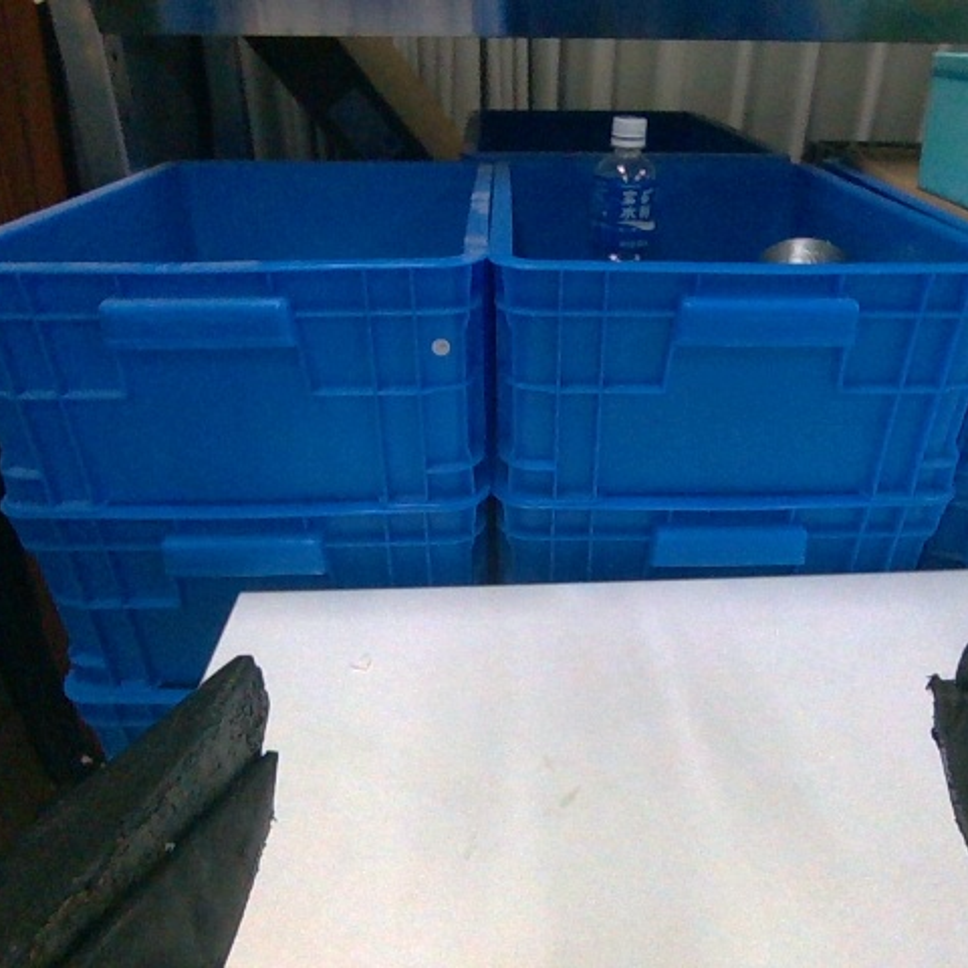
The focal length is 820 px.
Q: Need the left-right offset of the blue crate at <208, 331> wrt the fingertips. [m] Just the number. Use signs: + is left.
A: +0.185
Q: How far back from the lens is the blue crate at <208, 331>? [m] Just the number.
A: 0.440
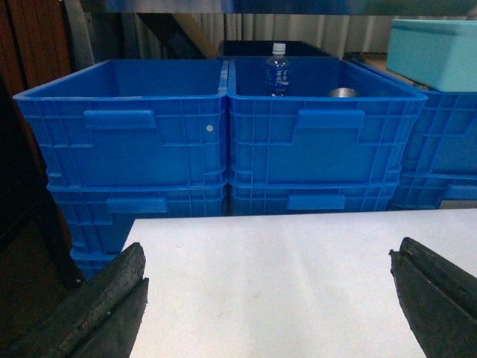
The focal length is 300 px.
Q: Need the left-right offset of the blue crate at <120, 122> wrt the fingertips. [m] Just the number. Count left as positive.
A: +0.189
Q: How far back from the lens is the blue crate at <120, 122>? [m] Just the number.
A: 0.440
